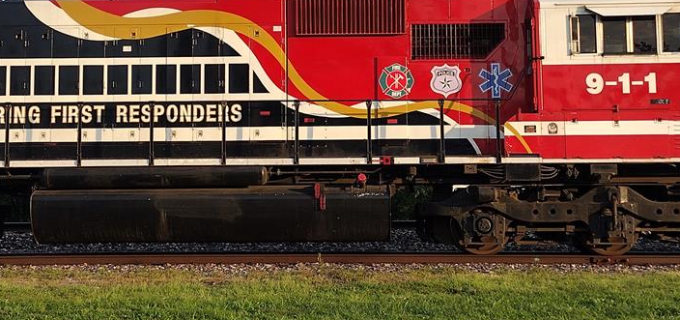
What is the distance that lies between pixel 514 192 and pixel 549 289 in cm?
318

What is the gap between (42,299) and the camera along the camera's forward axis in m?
10.6

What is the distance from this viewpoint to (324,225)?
13665mm

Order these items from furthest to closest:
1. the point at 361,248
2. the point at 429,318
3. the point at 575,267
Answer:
the point at 361,248, the point at 575,267, the point at 429,318

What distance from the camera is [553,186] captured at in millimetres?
13889

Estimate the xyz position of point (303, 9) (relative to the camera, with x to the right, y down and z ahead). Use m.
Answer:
(-0.56, -2.33, 14.15)

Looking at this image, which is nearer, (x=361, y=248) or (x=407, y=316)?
(x=407, y=316)

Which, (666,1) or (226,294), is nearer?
(226,294)

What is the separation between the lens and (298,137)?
1392cm

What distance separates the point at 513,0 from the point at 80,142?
693 centimetres

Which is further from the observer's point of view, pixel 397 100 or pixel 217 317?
pixel 397 100

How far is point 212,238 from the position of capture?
13695 mm

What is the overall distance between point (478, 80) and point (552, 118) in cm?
123

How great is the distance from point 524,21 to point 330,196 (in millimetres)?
3955

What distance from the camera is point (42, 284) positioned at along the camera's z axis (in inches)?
469

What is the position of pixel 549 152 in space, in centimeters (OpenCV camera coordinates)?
(306, -13, 1370)

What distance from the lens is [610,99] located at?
44.9 ft

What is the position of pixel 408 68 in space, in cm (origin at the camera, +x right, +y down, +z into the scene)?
(103, -140, 1408)

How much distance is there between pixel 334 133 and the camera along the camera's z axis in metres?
14.0

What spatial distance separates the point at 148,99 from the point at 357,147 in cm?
327

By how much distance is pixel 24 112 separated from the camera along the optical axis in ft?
46.2

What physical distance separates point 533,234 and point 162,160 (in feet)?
18.8

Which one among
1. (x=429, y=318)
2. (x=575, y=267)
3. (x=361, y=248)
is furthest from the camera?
(x=361, y=248)
